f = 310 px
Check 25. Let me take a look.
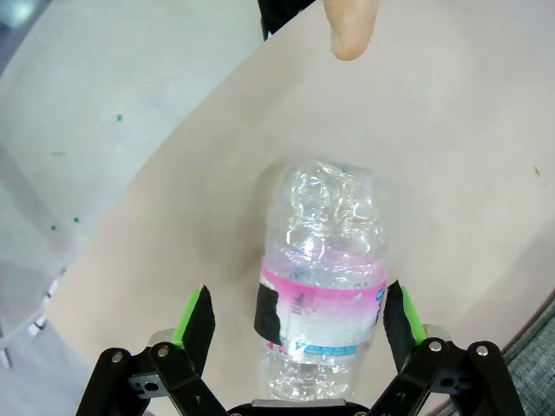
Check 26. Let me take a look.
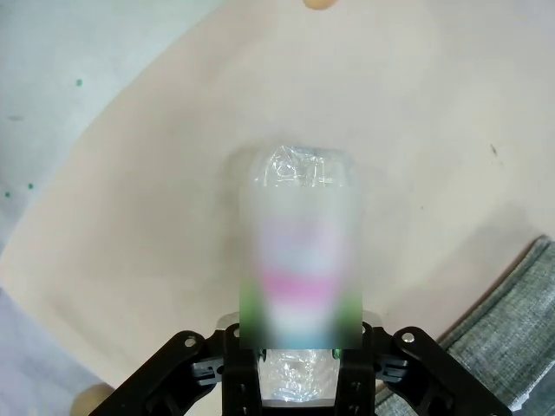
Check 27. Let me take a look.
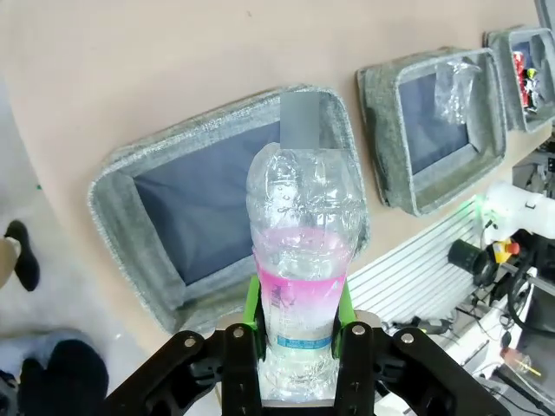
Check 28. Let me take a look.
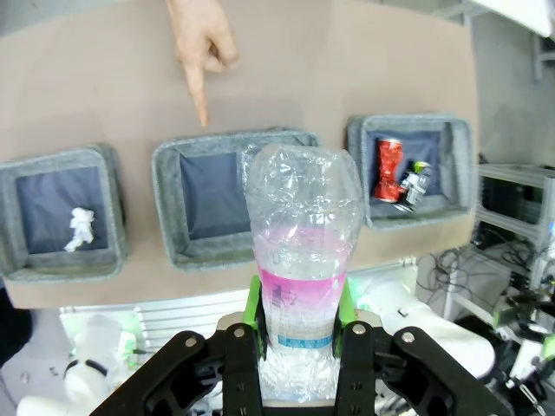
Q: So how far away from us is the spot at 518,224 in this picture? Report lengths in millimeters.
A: about 1390 mm
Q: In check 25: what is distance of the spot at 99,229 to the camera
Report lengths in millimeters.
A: about 161 mm
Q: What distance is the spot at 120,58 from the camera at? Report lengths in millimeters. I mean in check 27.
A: about 302 mm
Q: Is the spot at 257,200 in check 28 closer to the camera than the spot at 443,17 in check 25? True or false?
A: true
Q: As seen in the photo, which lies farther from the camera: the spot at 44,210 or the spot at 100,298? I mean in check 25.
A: the spot at 44,210
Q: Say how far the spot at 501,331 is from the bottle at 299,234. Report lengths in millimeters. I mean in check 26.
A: about 195 mm
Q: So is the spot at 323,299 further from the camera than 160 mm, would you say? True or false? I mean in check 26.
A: false
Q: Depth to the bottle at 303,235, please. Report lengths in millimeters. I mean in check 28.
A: about 103 mm
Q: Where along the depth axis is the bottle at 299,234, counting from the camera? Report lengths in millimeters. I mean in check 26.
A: about 110 mm
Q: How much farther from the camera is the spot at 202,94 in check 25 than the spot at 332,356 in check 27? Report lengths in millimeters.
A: 826 mm
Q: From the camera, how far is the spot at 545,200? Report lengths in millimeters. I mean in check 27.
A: about 667 mm
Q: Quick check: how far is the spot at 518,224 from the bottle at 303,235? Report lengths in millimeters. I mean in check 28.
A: about 1827 mm
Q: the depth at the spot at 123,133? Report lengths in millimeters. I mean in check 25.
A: about 971 mm
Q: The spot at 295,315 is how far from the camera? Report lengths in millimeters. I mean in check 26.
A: about 109 mm
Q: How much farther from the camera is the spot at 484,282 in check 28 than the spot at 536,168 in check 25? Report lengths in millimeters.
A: 1860 mm
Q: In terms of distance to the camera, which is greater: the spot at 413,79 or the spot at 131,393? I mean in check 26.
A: the spot at 413,79
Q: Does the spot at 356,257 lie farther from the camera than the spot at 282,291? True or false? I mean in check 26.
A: true
